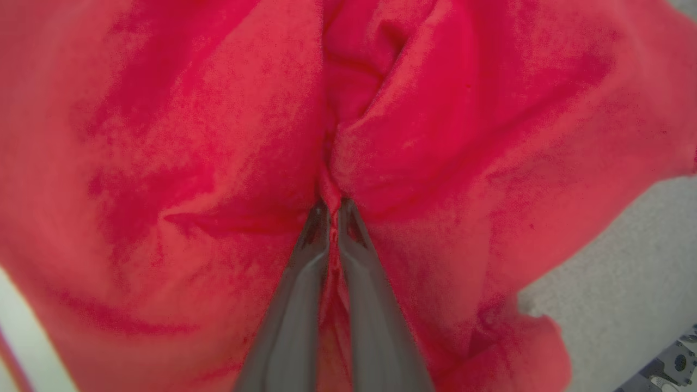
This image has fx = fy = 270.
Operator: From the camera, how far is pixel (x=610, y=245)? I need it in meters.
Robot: Close to 0.117 meters.
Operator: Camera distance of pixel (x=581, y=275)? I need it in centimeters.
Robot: 11.6 centimeters, roughly.
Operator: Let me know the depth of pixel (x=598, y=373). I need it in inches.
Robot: Pixel (x=598, y=373) sits about 4.8 inches away.
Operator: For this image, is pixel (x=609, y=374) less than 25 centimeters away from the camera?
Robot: Yes.
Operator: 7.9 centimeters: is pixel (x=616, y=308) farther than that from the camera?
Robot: Yes.
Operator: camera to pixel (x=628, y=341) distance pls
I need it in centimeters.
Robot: I'd say 12.3 centimeters.
